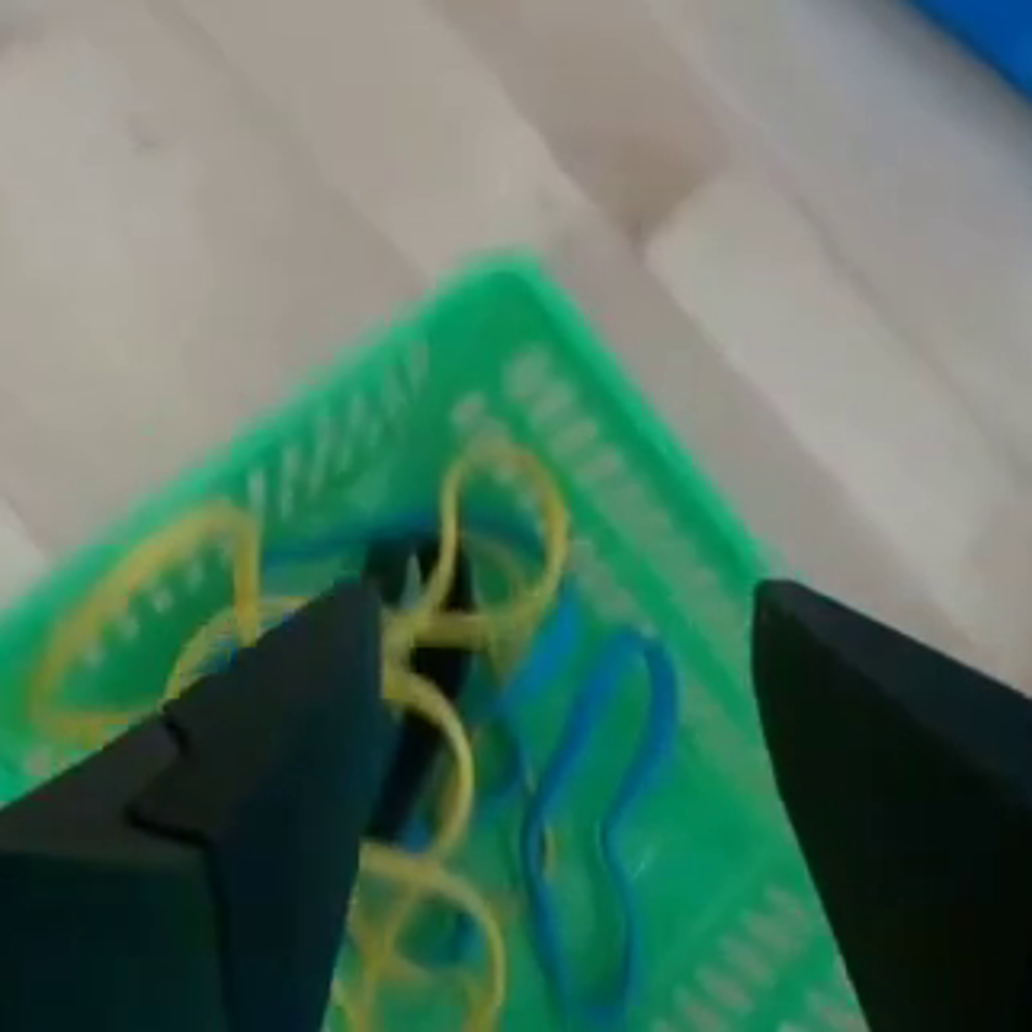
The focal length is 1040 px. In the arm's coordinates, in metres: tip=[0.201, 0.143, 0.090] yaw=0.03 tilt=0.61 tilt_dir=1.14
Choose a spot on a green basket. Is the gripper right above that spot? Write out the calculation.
Green basket: at (421, 488)
Where the gripper would land: (421, 630)
Offset right in the picture ≈ 0.004 m
Offset up in the picture ≈ 0.027 m
Picture right, in the arm's axes = (cos(yaw), sin(yaw)) = (cos(0.03), sin(0.03)) = (1.000, 0.030)
Picture up, in the arm's axes = (-sin(yaw), cos(yaw)) = (-0.030, 1.000)
Move = offset right × picture right + offset up × picture up = 0.004 × (1.000, 0.030) + 0.027 × (-0.030, 1.000) = (0.003, 0.027) m
New position = tip + move = (0.201, 0.143) + (0.003, 0.027) = (0.204, 0.170) m
Distance to move = √(0.003² + 0.027²) = 0.027 m
Lined up (within 0.02 m)? 0.027 ≥ 0.02, so no
